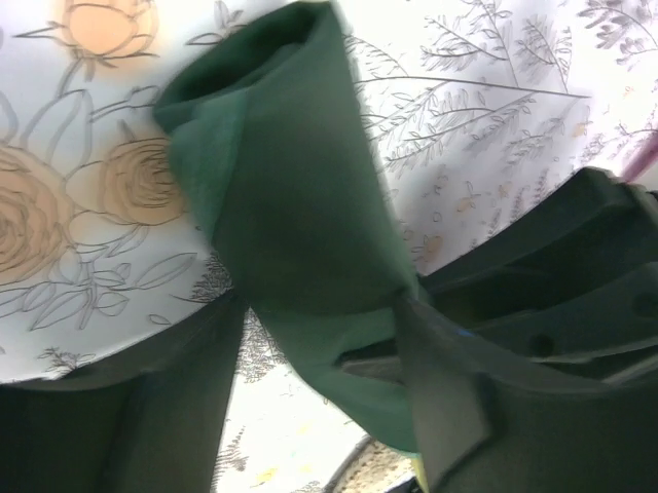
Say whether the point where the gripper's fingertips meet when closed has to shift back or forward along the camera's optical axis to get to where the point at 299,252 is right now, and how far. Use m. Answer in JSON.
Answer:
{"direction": "back", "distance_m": 0.024}

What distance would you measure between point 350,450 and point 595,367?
0.706ft

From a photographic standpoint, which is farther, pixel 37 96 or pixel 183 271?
pixel 183 271

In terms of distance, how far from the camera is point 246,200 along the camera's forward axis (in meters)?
0.113

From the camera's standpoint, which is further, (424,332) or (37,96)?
(424,332)

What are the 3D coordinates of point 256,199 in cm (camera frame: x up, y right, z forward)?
(1.4, -1.8, 11.3)

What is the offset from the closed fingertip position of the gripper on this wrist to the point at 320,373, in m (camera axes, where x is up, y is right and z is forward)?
(-0.036, 0.001, 0.028)

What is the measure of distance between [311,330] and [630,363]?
0.105m

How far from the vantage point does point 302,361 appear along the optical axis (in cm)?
16.7

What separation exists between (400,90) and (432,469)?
0.384 ft

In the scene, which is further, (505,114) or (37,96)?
(505,114)

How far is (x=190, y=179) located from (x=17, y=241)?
4.5cm

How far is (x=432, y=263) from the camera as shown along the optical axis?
21.5 cm

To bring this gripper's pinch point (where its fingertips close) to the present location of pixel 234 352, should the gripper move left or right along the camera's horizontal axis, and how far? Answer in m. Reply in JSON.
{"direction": "left", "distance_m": 0.029}

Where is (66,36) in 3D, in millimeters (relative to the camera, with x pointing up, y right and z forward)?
(44, -53, 83)

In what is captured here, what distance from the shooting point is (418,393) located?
0.380 feet

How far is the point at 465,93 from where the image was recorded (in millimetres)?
157

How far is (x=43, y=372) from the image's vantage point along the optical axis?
0.124 m

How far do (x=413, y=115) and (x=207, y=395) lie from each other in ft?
0.385

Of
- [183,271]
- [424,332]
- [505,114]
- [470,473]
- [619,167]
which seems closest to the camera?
[470,473]

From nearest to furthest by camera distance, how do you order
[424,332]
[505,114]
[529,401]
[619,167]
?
1. [529,401]
2. [424,332]
3. [505,114]
4. [619,167]

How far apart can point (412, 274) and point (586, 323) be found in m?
0.058

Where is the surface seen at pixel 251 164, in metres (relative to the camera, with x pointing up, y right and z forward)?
(0.023, -0.018, 0.107)

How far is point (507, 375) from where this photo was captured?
0.072m

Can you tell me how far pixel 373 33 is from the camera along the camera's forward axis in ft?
0.396

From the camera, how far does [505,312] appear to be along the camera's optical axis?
18.2 cm

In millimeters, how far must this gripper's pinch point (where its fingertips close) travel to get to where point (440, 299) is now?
58
